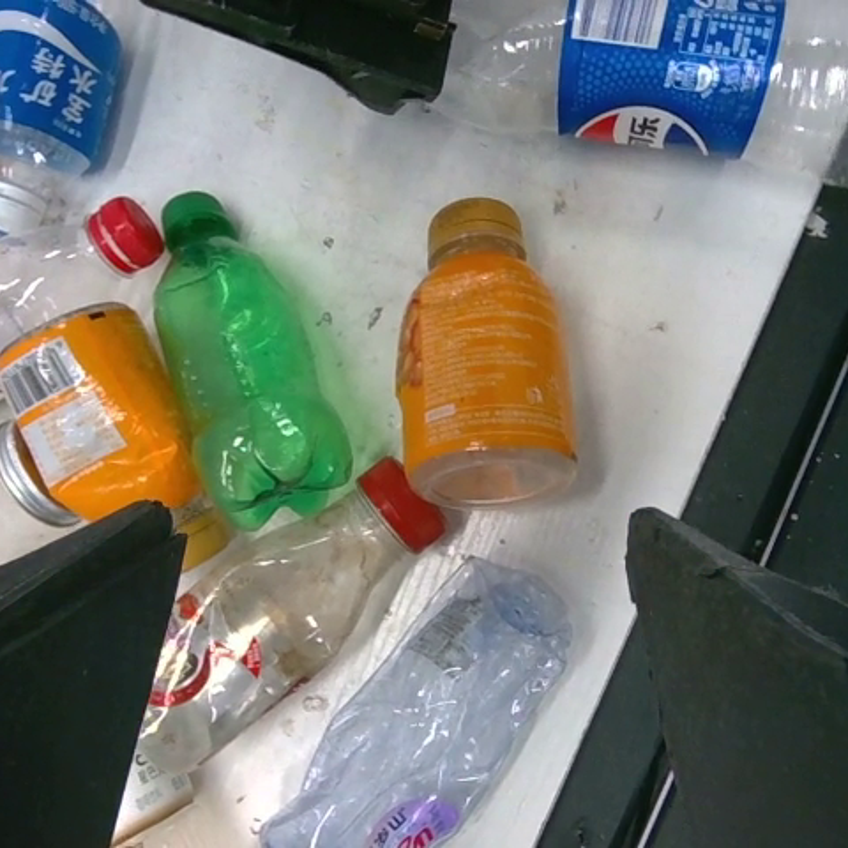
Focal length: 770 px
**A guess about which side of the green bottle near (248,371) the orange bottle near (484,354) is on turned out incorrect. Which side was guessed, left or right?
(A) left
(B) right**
A

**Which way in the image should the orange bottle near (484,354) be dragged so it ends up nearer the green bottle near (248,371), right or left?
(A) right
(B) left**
B

